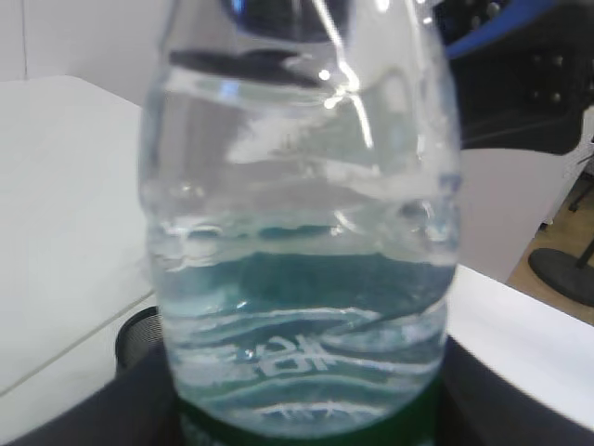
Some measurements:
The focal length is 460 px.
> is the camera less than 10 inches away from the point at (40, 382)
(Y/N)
N
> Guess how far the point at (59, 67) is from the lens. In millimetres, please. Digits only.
1029
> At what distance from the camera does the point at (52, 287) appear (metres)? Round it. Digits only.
0.53
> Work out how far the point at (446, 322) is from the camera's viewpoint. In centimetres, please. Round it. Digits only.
57
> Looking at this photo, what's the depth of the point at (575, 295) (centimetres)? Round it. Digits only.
243
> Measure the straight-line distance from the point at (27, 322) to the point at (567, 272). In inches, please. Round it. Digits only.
111
